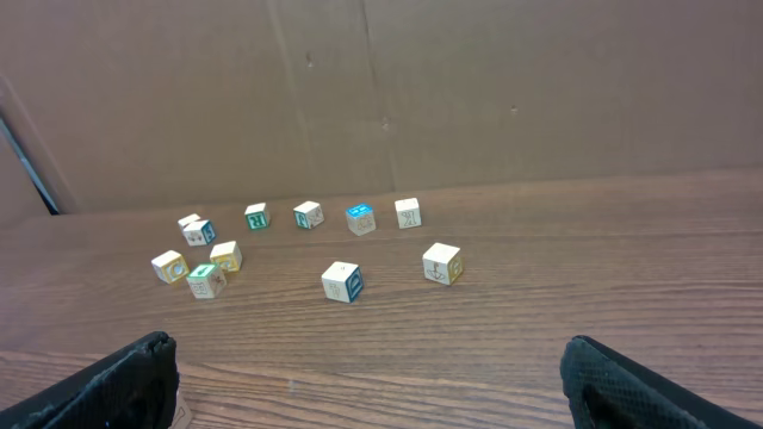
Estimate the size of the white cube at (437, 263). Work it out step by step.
Actual size ≈ 4.2 cm
Edge pixels: (423, 263), (463, 263)
Size in pixels = 463 - 423 = 40 px
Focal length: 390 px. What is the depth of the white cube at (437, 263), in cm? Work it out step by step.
Depth = focal length × actual size / size in pixels = 390 × 4.2 / 40 = 41.0 cm
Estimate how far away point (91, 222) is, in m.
0.802
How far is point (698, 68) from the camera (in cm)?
48.2
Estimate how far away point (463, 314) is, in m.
0.364
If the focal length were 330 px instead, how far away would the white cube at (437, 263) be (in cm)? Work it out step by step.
Depth = focal length × actual size / size in pixels = 330 × 4.2 / 40 = 34.6 cm
